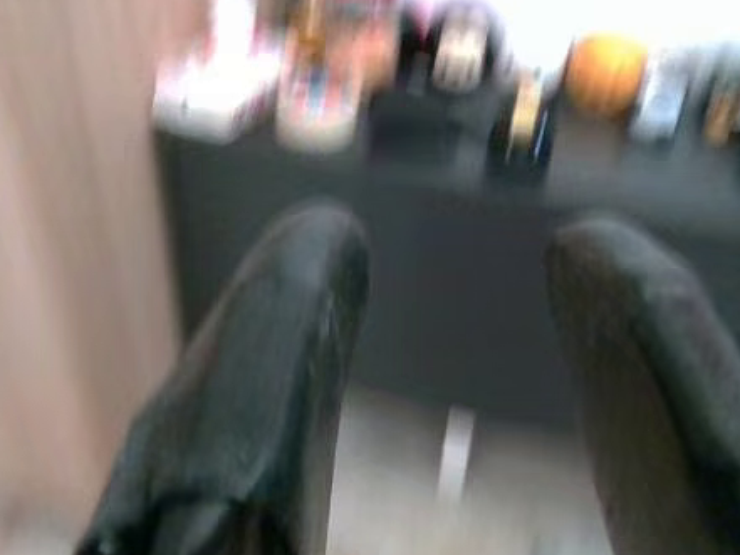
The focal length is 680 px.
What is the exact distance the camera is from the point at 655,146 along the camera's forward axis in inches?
31.37

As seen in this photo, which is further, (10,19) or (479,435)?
(479,435)

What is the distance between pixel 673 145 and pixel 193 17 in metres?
0.60

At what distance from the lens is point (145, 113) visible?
76.6 centimetres

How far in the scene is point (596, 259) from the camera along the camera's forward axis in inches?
3.09

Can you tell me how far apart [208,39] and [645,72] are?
566 mm

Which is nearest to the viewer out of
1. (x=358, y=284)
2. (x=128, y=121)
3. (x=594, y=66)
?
(x=358, y=284)

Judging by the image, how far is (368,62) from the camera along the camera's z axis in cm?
88.1

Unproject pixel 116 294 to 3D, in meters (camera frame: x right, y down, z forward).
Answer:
(-0.279, 0.017, 0.791)

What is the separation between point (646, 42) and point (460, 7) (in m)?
0.28

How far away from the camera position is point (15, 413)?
0.83 m

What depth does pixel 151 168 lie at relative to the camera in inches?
31.47

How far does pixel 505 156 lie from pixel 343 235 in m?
0.68

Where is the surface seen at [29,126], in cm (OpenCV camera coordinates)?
(-29.5, -13.2, 61.6)

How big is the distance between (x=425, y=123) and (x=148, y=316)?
40.6 centimetres

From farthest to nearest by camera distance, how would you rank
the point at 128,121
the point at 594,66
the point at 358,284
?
the point at 594,66, the point at 128,121, the point at 358,284

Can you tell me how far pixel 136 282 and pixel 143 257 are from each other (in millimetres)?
30

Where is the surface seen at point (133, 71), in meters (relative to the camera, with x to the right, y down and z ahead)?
(-0.246, -0.217, 0.729)

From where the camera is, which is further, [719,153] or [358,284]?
[719,153]

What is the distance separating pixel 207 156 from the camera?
30.49 inches

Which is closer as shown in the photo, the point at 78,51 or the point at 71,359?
the point at 78,51

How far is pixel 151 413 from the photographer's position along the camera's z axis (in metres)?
0.06

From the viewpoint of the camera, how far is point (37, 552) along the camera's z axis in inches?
38.84
